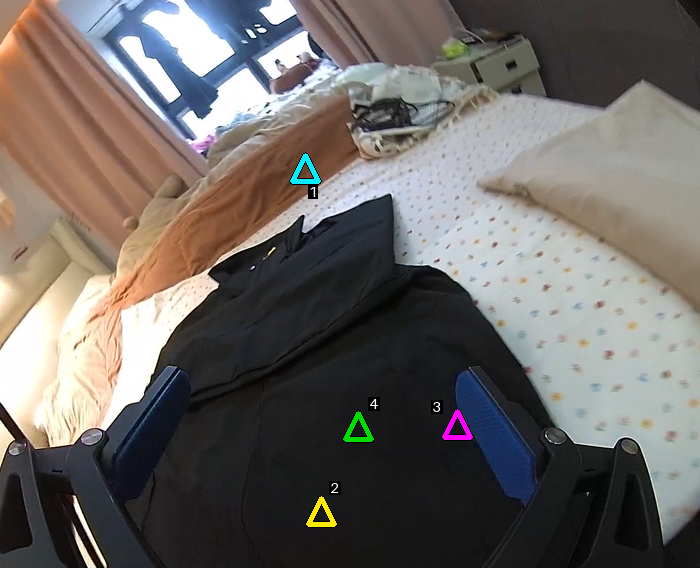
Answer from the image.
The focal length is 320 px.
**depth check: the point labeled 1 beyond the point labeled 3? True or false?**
True

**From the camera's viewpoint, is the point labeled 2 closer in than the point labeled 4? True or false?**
True

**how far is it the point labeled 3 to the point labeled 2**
About 12.4cm

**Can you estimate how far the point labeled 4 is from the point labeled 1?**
About 74.6cm

